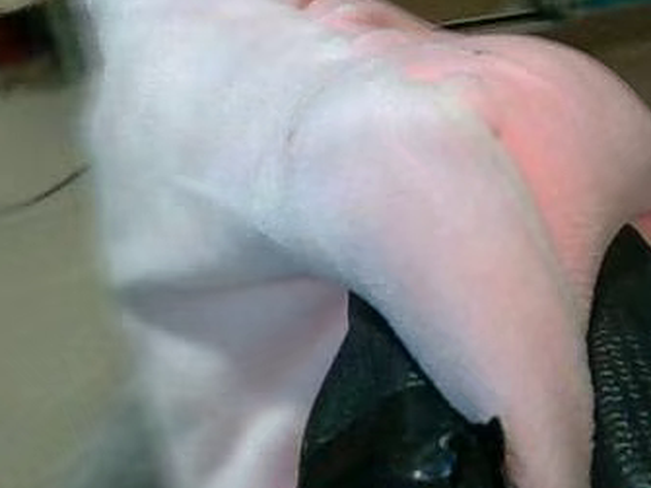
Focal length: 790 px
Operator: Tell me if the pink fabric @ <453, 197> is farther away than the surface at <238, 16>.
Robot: no
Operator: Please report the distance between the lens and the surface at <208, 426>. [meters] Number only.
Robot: 0.14
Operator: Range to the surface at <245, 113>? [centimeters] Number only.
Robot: 11
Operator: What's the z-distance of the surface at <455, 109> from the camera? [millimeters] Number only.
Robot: 66
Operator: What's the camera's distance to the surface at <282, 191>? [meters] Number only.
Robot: 0.08
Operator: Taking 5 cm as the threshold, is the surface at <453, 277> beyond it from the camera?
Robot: yes
